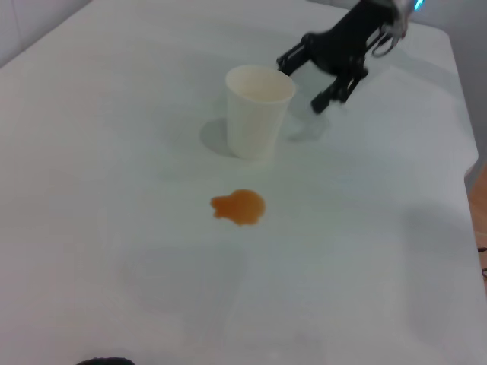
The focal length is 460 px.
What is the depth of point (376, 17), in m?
0.494
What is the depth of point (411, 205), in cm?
48.9
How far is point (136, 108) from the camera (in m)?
0.553
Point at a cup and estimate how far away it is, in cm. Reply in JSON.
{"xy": [259, 110], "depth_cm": 45.1}
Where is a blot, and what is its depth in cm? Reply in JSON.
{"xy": [240, 207], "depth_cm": 45.3}
